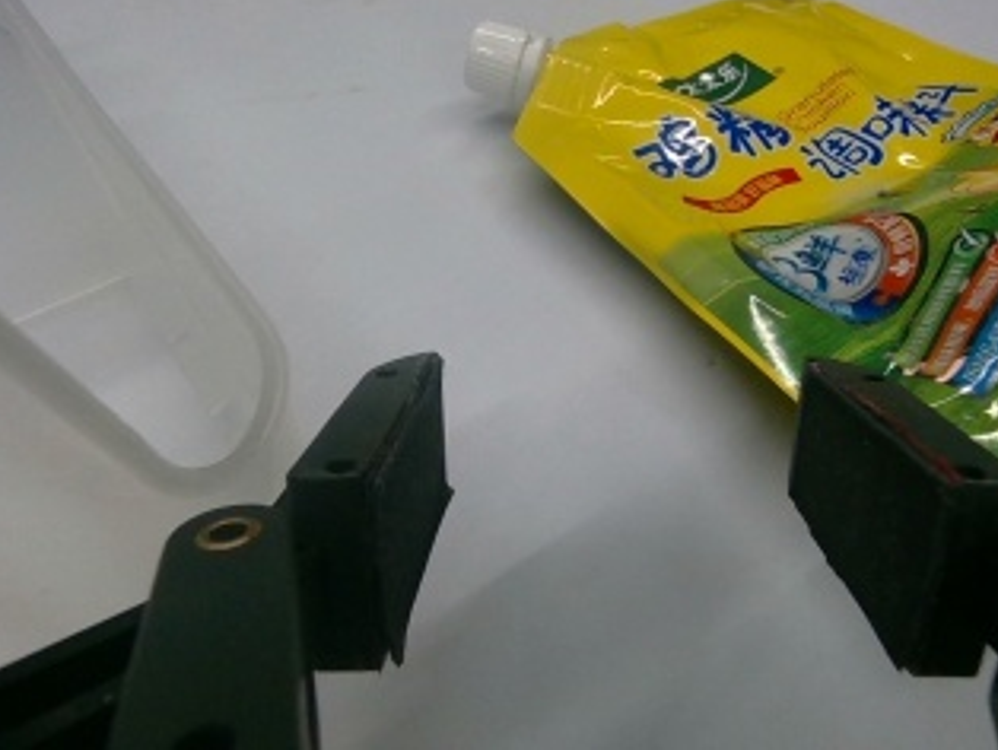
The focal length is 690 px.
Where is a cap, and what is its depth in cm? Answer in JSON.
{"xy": [503, 65], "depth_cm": 19.2}
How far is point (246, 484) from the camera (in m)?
0.135
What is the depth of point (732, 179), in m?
0.175
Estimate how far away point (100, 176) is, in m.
0.195
